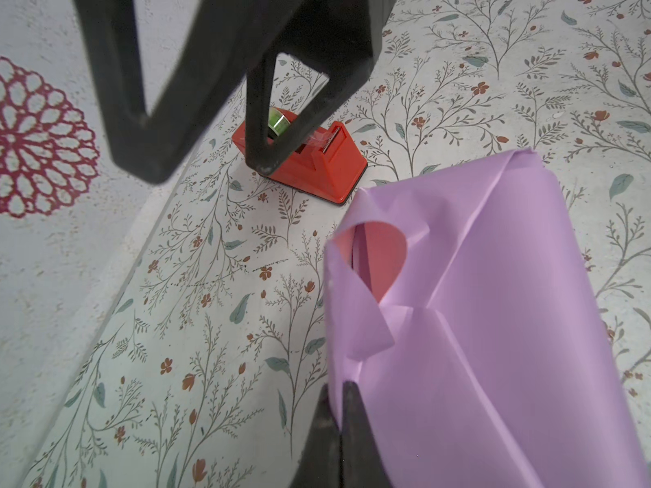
**Give the two-axis move, ignoring depth, that centers the gripper on the paper seen at (482, 295). In cm, please.**
right by 5.0 cm, up by 2.5 cm

**how far away is the paper seen at (482, 295) from the camera in this shot
In cm, please.**
10.2 cm

